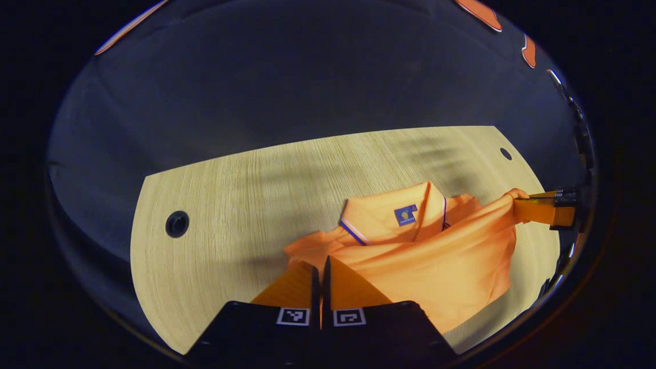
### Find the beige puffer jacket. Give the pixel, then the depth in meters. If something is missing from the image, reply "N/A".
N/A

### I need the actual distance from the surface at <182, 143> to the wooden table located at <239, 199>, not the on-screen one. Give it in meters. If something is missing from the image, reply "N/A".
0.170

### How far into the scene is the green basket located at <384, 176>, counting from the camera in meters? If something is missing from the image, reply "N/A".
N/A

